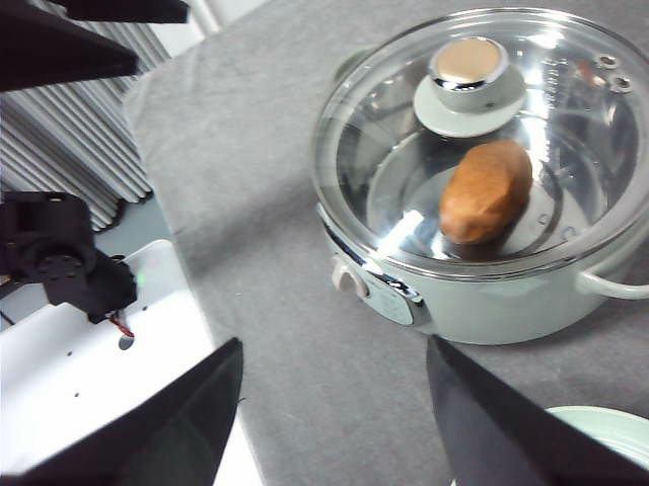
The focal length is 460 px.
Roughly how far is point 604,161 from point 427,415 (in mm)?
233

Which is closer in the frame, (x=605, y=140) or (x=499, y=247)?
(x=605, y=140)

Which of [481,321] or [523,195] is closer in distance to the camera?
[481,321]

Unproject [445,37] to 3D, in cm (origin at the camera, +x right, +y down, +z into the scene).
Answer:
(9.1, -16.5, 37.2)

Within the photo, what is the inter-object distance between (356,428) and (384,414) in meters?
0.026

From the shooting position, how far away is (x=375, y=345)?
40.5 centimetres

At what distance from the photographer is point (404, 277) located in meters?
0.295

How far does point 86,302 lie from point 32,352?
0.107m

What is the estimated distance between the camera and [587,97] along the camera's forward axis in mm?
336

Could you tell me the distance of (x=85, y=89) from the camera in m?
1.329

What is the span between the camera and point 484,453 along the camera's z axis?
0.285 ft

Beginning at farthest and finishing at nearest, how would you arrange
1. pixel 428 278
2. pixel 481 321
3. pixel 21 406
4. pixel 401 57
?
pixel 21 406, pixel 401 57, pixel 481 321, pixel 428 278

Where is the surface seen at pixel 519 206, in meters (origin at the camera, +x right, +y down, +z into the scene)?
(0.143, -0.027, 0.353)

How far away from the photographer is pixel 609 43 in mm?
313

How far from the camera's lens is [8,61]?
17.2cm

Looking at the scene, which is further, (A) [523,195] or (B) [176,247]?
(B) [176,247]

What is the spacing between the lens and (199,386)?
0.095 meters

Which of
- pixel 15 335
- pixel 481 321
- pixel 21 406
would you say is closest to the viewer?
pixel 481 321

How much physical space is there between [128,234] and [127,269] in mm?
1182

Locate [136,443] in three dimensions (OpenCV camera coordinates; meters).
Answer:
(-0.032, 0.033, 0.074)

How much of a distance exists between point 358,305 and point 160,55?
1.256m

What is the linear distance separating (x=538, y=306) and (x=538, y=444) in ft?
0.784

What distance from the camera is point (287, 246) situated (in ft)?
1.586
